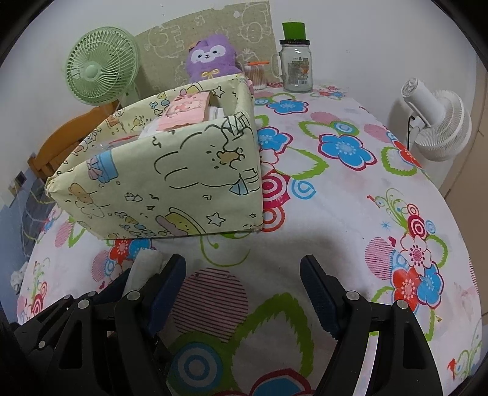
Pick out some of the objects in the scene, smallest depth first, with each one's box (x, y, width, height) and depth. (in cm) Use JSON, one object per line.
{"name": "white cloth", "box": [123, 249, 44, 46], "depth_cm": 12.4}
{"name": "pink packet", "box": [157, 92, 53, 39], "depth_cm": 14.0}
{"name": "glass mason jar", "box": [271, 40, 42, 53], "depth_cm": 30.5}
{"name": "purple plush toy", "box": [186, 34, 56, 48], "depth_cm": 34.5}
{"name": "clear plastic container", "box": [244, 62, 25, 28], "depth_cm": 39.0}

